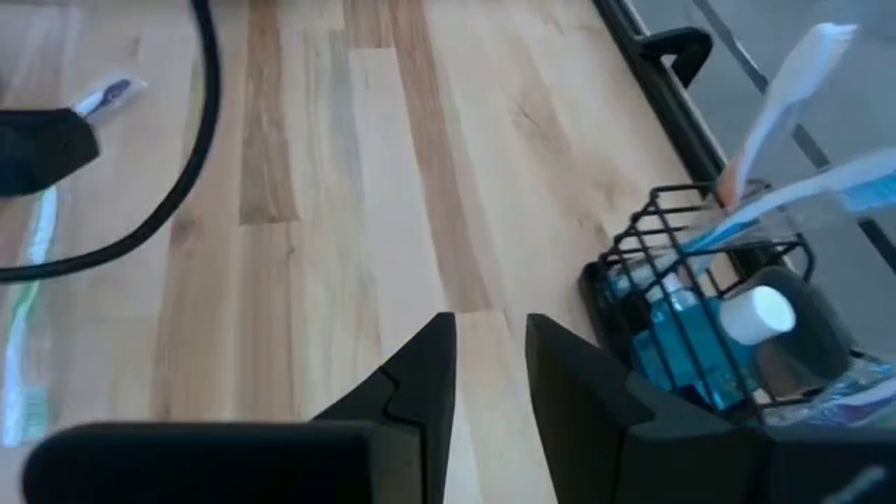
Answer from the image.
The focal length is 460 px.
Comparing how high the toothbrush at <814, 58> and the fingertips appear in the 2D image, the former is higher.
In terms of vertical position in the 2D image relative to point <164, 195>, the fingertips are further down.
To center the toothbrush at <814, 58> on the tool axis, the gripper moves 134 millimeters right and 66 millimeters up.
